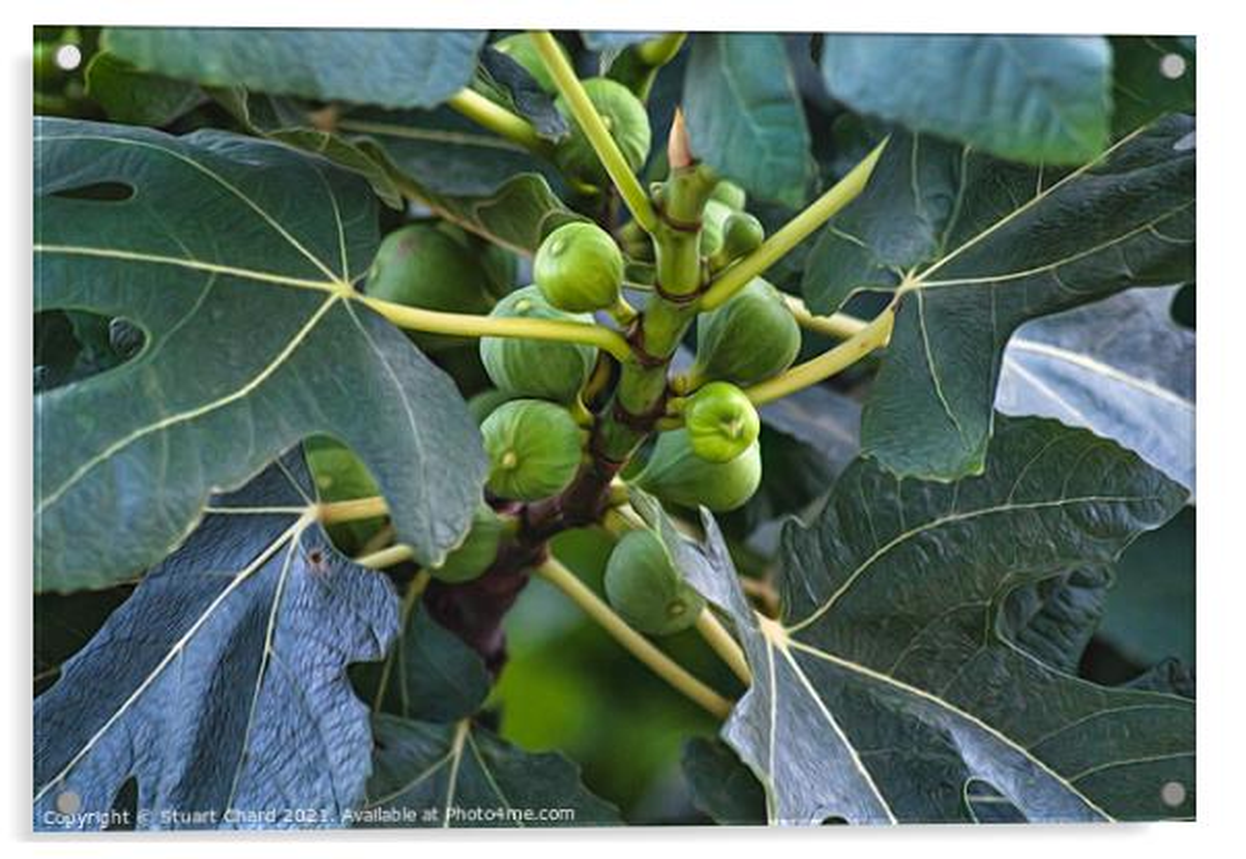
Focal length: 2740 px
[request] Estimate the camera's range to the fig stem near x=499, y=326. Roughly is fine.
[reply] About 73 cm.
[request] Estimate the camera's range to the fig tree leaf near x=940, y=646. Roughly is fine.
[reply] About 80 cm.
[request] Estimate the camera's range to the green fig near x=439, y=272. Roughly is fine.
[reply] About 79 cm.
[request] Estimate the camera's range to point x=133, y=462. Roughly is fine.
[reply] About 70 cm.
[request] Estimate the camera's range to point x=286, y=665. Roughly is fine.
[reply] About 75 cm.
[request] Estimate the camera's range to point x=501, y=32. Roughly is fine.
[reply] About 78 cm.
